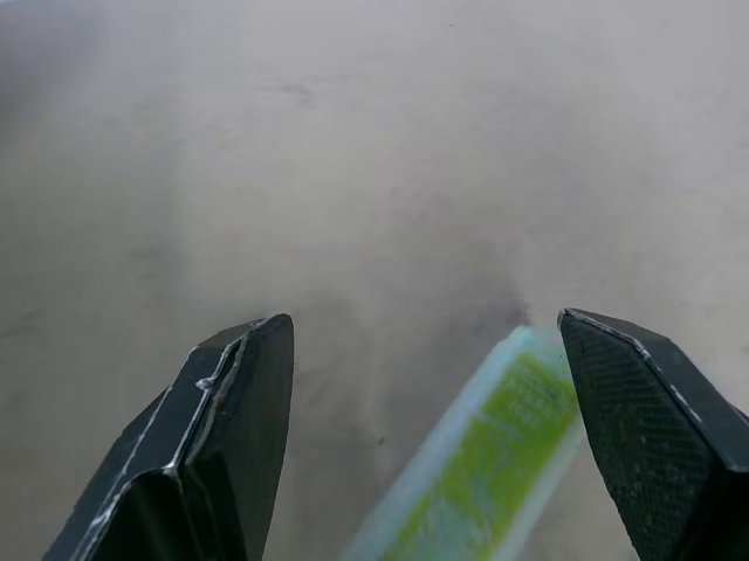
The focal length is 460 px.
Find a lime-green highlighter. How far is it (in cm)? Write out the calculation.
Position in the image: (492, 466)
Opposite edges: (430, 434), (539, 514)
Size in the image = √((539 - 430)² + (514 - 434)²) = 135 px
Real size ≈ 2.6 cm
Distance from the camera = focal length · real size / size in the image = 460 · 2.6 / 135 = 8.9 cm
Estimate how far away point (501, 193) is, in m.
0.12
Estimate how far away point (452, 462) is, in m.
0.09
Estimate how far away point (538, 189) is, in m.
0.12
